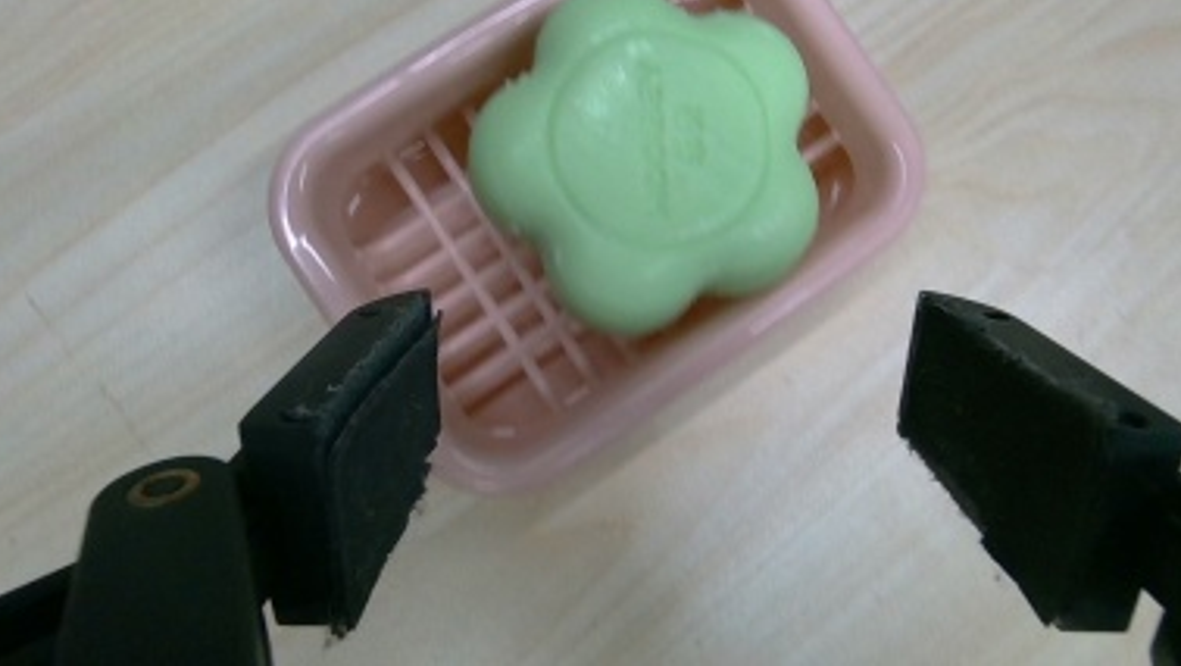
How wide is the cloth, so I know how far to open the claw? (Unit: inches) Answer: no cloth visible
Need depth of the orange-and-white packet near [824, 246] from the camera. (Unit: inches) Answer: not in frame
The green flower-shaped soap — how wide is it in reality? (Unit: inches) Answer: 2.4 inches
